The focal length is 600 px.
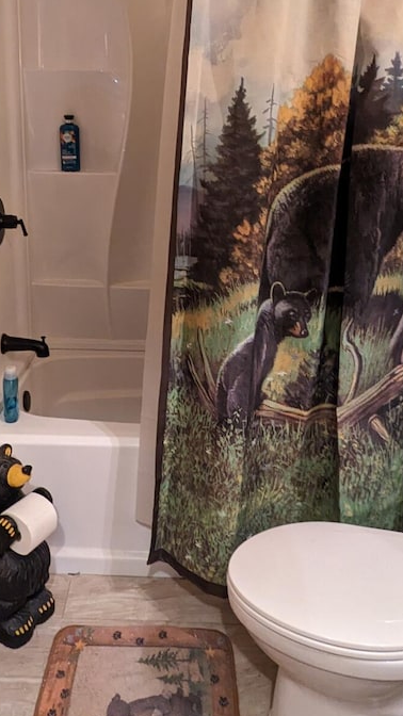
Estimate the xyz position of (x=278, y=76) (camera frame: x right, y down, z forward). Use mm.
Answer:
(169, -611, 1235)

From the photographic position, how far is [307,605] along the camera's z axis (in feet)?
3.98

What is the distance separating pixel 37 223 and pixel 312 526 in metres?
1.55

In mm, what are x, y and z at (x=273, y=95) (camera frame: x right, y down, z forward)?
(158, -573, 1249)

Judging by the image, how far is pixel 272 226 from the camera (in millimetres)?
1370

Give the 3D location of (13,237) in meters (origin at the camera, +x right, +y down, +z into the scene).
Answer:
(-0.69, -0.44, 2.09)

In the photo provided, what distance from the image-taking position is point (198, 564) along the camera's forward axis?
162 centimetres

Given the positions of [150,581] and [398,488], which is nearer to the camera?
[398,488]

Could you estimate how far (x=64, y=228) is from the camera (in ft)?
7.63

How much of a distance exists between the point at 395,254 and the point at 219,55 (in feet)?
1.93

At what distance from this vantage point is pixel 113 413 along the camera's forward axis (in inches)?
94.3

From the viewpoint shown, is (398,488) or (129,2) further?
(129,2)

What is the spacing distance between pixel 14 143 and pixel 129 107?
1.54 ft

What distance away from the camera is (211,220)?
4.41 ft

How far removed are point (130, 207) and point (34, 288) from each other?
0.51 metres

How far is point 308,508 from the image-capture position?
1652 millimetres

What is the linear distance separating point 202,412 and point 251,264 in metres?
0.39

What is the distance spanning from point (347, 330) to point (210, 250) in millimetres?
366

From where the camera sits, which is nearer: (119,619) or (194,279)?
(194,279)

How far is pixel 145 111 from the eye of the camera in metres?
2.22

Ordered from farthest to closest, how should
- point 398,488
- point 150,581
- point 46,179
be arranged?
point 46,179, point 150,581, point 398,488

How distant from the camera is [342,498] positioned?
1526 mm

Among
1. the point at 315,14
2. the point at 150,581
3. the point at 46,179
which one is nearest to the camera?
the point at 315,14
